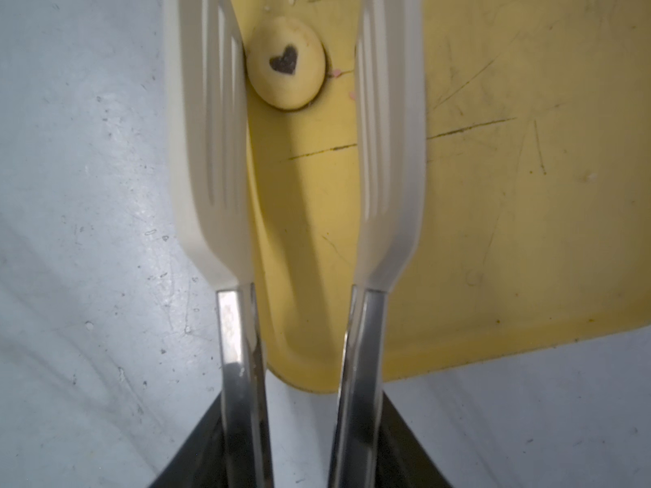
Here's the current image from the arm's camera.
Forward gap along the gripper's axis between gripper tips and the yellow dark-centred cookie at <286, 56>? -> 6.0cm
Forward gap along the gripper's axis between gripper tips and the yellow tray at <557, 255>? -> 6.0cm
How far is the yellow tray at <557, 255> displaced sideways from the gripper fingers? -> right: 12.9cm
